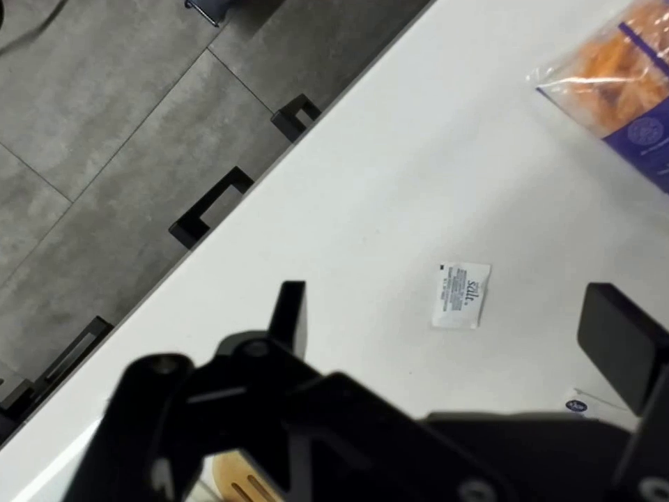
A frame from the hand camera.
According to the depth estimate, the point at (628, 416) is 294 mm from the camera.
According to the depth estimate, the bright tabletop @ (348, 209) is 254 mm from the camera.
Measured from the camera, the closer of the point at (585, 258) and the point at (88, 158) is the point at (585, 258).
